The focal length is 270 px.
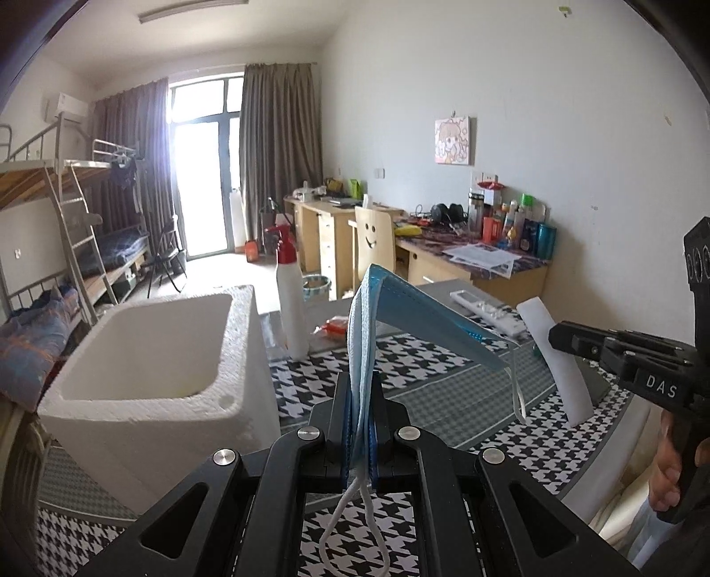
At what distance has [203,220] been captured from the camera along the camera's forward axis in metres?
3.221

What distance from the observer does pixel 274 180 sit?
3.269m

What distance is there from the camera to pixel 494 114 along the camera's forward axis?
3.305 ft

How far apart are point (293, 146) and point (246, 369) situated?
3865 mm

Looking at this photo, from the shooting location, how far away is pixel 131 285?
7.425 ft

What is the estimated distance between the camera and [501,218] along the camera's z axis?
1111 mm

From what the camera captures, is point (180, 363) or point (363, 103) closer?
point (180, 363)

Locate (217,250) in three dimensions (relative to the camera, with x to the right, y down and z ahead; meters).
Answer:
(-2.004, -0.839, 3.489)

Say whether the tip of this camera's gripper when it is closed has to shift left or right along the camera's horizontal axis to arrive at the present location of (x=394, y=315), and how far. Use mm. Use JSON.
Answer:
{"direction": "right", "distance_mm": 19}

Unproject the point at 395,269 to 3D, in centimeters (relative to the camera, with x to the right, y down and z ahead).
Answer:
(16.5, -17.5, 118.3)

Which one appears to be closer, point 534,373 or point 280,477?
point 280,477

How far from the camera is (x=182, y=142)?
2605 mm

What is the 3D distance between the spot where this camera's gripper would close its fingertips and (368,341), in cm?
3.7

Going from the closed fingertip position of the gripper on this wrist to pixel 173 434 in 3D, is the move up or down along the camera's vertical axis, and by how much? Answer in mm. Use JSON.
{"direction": "down", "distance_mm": 32}

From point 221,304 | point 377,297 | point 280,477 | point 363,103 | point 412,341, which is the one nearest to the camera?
point 280,477

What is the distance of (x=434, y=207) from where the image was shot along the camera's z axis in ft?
4.420

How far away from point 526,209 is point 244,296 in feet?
4.117

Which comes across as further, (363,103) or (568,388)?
(363,103)

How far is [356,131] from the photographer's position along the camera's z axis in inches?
91.77

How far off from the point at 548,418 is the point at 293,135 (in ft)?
12.927

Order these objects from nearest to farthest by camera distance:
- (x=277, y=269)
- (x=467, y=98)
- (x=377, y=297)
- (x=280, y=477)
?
(x=280, y=477), (x=377, y=297), (x=277, y=269), (x=467, y=98)

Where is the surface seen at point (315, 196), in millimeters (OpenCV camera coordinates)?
(-453, -1222, 2780)

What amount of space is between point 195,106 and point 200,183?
118.1 centimetres

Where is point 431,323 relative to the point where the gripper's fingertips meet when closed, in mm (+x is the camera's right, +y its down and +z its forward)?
(38, -27, 7)

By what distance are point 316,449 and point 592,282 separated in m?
1.235

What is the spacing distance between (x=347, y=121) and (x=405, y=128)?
114.3 cm

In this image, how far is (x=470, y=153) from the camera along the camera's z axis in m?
1.247
